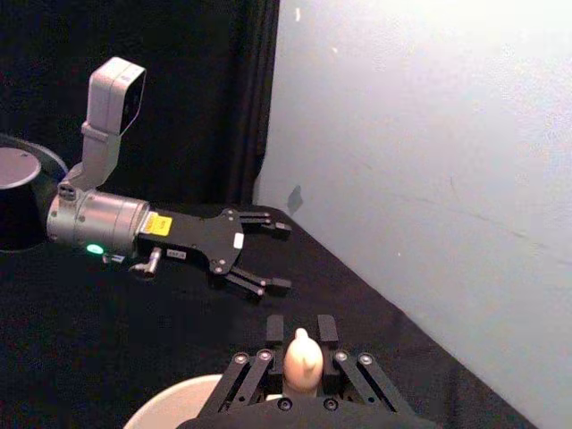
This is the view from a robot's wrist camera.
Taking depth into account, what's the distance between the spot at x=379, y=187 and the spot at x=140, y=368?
42.4 centimetres.
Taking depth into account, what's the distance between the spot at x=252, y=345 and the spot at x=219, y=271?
13.5 centimetres.
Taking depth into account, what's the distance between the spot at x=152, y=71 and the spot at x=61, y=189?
62.3 centimetres.
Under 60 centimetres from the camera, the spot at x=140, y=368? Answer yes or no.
Yes.
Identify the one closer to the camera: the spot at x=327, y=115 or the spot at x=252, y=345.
The spot at x=252, y=345.
